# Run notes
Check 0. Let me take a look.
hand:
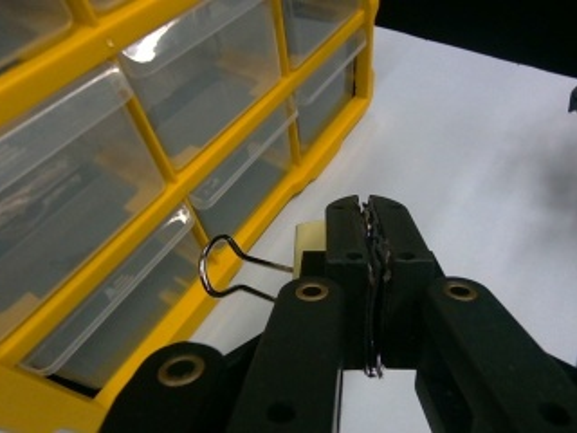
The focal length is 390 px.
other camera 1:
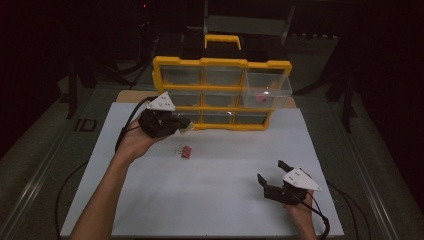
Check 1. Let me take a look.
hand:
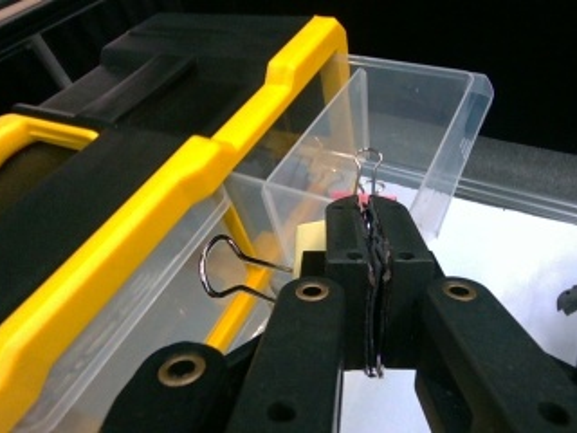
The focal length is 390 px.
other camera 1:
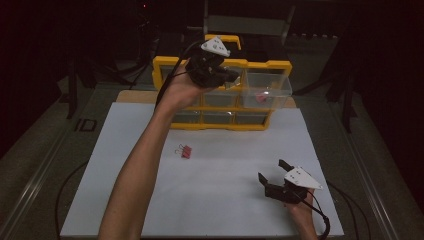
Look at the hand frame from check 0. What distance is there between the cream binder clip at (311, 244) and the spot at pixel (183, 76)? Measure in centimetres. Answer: 15.3 cm.
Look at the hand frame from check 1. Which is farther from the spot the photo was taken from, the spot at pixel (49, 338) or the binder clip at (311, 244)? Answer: The spot at pixel (49, 338).
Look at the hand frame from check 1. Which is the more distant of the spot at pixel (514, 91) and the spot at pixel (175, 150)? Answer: The spot at pixel (514, 91).
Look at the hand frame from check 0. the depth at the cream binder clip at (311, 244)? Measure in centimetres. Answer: 10.5 cm.
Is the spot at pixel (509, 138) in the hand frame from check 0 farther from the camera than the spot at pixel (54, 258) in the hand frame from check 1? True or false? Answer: True.
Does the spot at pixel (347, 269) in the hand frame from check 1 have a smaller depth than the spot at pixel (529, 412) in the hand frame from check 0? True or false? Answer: False.
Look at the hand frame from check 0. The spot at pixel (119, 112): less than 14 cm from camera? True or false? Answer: False.
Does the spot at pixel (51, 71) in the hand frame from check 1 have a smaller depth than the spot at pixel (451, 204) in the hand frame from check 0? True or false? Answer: False.
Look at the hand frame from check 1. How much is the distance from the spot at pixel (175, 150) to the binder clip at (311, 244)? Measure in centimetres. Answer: 9.6 cm.
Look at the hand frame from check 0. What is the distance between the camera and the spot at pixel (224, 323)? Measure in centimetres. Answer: 31.3 cm.
